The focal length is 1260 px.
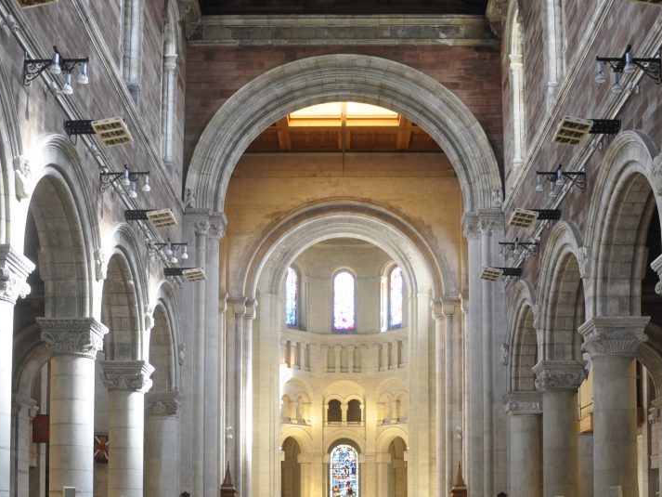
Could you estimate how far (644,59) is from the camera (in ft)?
54.1

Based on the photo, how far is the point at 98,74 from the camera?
21.2 m

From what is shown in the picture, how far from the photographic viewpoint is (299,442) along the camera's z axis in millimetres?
57266

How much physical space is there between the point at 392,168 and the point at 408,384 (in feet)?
46.5

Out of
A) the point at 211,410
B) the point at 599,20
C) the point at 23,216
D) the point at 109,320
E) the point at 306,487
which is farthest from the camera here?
the point at 306,487

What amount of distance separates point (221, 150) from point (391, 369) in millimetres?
26998

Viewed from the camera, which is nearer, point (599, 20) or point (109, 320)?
point (599, 20)

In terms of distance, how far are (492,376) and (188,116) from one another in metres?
9.86

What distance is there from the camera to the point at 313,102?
107 feet

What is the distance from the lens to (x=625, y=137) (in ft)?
58.8

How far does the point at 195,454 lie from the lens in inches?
1184

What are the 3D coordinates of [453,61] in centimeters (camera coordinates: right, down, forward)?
(308, -469, 3172)

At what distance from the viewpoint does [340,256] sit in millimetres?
58249

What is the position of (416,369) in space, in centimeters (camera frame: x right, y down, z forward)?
(321, 454, 4747)

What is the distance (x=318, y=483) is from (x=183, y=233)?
92.5 feet

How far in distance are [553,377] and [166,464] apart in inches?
362

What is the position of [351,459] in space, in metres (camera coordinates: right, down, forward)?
(0.94, 9.71, 58.18)

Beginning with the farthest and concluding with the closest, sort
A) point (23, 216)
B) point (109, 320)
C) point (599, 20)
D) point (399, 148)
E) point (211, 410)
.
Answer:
point (399, 148) → point (211, 410) → point (109, 320) → point (599, 20) → point (23, 216)

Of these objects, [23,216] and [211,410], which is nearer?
[23,216]

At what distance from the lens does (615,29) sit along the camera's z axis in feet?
62.2

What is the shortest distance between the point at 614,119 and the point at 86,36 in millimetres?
8358

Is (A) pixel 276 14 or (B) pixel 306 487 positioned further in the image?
(B) pixel 306 487

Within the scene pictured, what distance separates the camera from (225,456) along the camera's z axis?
3963cm
